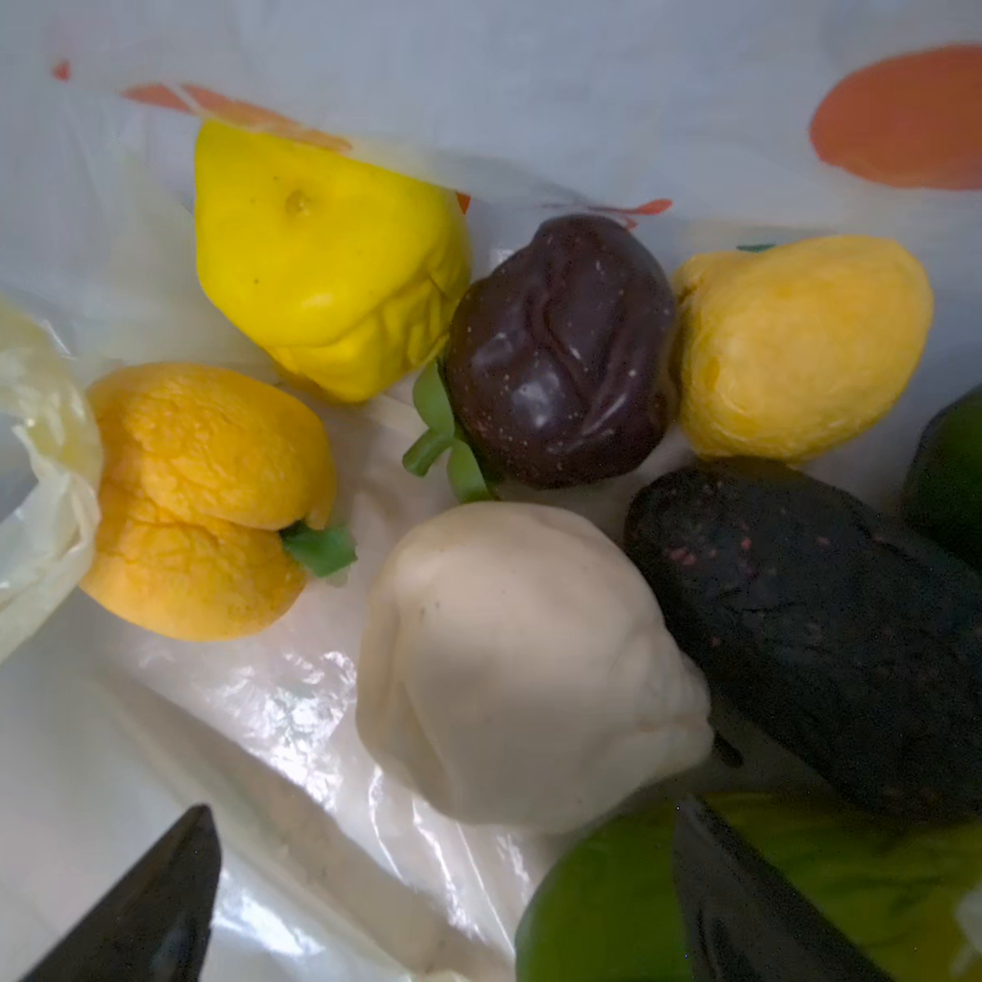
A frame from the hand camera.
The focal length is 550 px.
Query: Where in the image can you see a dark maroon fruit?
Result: (560, 358)
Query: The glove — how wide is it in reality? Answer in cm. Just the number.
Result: Glove not found.
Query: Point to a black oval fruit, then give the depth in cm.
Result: (846, 646), 10.8 centimetres
